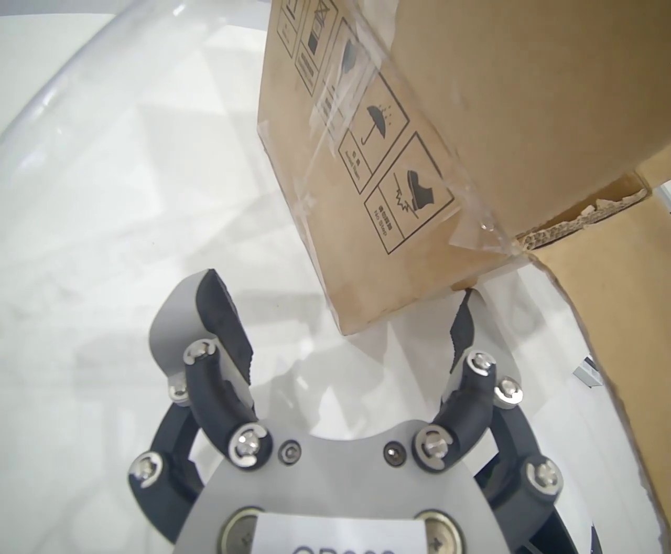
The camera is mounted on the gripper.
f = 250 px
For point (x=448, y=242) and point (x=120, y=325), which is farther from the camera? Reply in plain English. Between point (x=448, y=242) and point (x=120, y=325), the one lying at greater depth is point (x=120, y=325).
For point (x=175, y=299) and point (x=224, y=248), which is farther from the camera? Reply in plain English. Between point (x=175, y=299) and point (x=224, y=248), the one lying at greater depth is point (x=224, y=248).
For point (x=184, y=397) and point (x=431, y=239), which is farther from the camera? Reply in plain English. Between point (x=184, y=397) and point (x=431, y=239), the one lying at greater depth is point (x=431, y=239).
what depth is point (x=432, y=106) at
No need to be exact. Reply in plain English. In this image, the depth of point (x=432, y=106) is roughly 0.09 metres.
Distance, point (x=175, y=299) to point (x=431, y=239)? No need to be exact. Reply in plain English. Measured point to point, point (x=175, y=299) and point (x=431, y=239) are 0.10 metres apart.
